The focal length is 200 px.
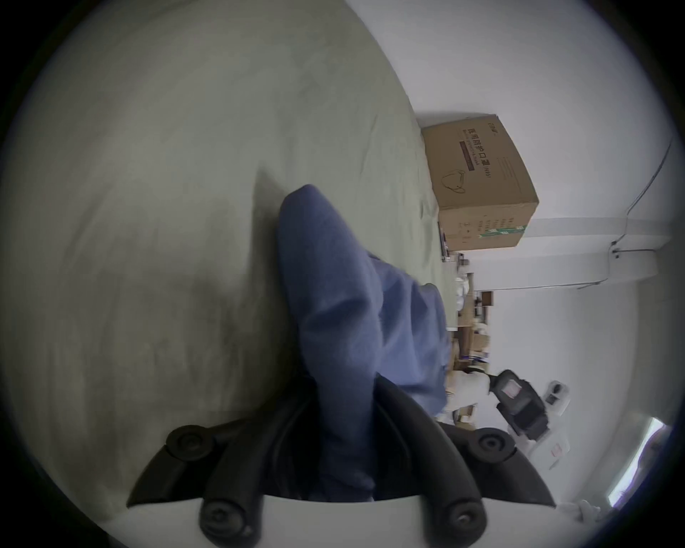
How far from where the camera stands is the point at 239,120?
0.066 metres

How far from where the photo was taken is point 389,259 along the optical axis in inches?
8.12

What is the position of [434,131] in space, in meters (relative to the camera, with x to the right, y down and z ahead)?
(0.515, -0.812, 0.886)

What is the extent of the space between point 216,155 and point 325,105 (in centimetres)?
11.3

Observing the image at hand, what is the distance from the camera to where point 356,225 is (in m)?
0.152

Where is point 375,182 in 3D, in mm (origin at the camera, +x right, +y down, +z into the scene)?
(33, -93, 191)

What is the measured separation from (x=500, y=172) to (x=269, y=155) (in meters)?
1.024

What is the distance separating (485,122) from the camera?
2.359 ft

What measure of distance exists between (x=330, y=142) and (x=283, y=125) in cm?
4.7

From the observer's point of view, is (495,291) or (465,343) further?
(495,291)

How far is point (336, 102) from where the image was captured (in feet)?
0.451

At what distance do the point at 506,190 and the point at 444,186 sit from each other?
29.2cm

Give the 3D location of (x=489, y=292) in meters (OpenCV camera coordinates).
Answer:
(2.215, 0.264, 2.543)

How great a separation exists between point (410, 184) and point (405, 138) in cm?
15.3

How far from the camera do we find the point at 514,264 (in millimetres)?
2342

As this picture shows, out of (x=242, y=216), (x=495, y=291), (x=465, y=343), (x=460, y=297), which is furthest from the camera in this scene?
(x=495, y=291)

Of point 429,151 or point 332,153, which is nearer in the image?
point 332,153

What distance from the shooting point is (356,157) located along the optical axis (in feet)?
0.524

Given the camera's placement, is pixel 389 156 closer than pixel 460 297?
Yes

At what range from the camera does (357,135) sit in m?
0.167

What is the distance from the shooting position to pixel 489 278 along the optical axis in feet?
8.335

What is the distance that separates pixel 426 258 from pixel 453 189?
2.082 ft

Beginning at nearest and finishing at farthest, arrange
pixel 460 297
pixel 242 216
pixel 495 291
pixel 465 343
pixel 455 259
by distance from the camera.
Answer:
pixel 242 216 < pixel 460 297 < pixel 455 259 < pixel 465 343 < pixel 495 291
